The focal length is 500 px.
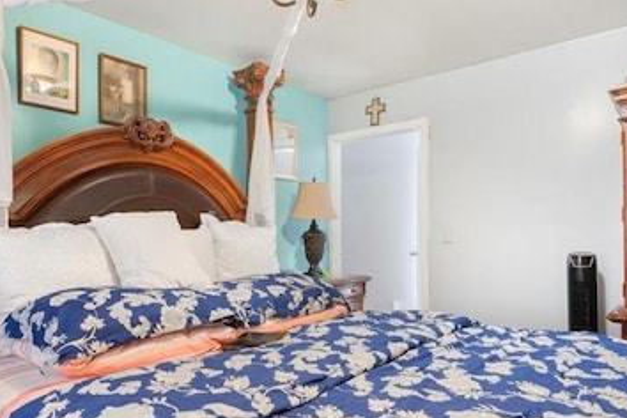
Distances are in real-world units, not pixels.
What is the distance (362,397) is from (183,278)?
1118 mm

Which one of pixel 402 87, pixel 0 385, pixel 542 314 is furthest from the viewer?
pixel 402 87

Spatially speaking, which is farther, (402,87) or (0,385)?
(402,87)

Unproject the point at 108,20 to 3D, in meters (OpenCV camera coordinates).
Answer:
(-1.17, -1.07, 2.77)

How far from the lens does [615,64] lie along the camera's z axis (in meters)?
3.41

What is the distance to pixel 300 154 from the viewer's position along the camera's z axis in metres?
4.35

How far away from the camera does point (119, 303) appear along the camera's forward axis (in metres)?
1.65

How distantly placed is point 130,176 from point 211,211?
63 cm

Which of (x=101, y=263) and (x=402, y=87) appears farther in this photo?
(x=402, y=87)

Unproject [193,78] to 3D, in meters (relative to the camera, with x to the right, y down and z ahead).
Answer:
(-0.81, -0.86, 3.30)

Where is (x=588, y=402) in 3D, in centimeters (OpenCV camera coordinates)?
(70, 51, 137)

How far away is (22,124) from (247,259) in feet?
4.43

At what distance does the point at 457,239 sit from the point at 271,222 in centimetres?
155

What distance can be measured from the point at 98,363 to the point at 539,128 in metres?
3.26

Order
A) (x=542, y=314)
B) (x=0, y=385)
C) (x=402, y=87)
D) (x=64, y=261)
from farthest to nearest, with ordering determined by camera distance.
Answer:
(x=402, y=87) > (x=542, y=314) > (x=64, y=261) > (x=0, y=385)

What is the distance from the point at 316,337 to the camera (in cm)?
194

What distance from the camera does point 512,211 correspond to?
375 cm

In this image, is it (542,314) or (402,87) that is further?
(402,87)

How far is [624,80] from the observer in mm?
3319

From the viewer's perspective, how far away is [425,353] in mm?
1852

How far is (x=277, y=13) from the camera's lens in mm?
2826

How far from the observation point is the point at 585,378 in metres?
1.60

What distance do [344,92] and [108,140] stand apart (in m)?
2.46
